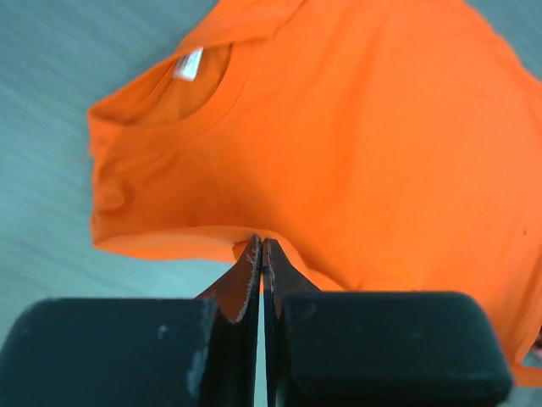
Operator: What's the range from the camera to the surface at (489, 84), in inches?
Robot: Relative to the camera, the surface at (489, 84) sits at a depth of 15.5 inches.
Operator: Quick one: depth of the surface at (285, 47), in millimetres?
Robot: From the lens, the surface at (285, 47) is about 316 millimetres away.
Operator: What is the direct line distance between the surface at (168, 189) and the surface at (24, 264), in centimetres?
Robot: Taking depth into account, the surface at (168, 189) and the surface at (24, 264) are 13.8 centimetres apart.
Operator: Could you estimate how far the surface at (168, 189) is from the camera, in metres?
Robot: Along the camera's viewing axis, the surface at (168, 189) is 0.307 metres out.
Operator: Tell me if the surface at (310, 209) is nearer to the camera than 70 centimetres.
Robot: yes
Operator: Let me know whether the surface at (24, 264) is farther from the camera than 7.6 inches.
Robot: yes
